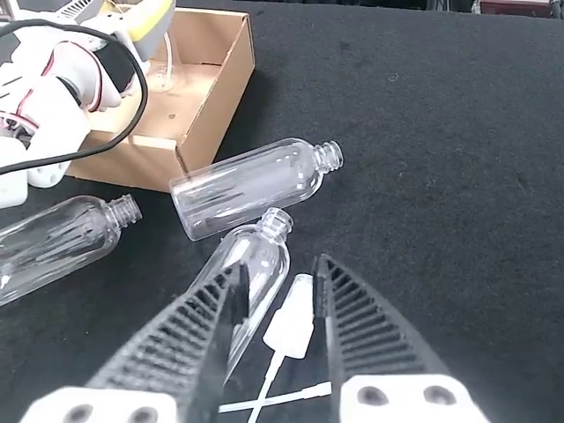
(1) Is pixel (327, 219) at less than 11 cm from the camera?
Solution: No.
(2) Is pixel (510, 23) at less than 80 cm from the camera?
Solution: Yes.
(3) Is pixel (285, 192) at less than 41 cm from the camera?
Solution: Yes.
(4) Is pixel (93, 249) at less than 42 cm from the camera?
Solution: Yes.
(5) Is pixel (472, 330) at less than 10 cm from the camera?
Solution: No.
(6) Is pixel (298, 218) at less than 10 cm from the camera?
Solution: No.
